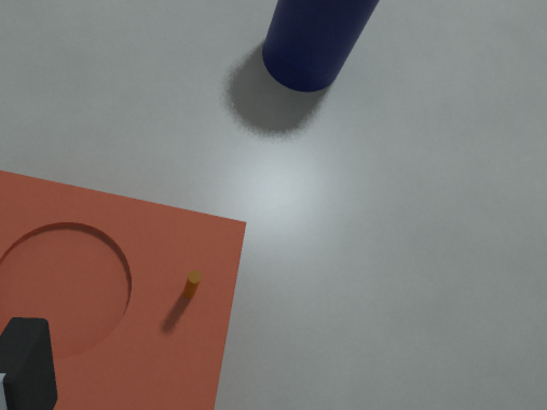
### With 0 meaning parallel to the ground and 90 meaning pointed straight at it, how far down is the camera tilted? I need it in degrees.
67 deg

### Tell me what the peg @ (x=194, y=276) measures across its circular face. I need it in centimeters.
0.4 cm

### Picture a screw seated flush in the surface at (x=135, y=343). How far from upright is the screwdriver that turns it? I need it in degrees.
0 deg

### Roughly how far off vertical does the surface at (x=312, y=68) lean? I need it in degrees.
0 deg

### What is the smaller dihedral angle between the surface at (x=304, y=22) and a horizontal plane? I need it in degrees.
90 deg

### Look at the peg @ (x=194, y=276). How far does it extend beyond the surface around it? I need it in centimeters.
2.4 cm

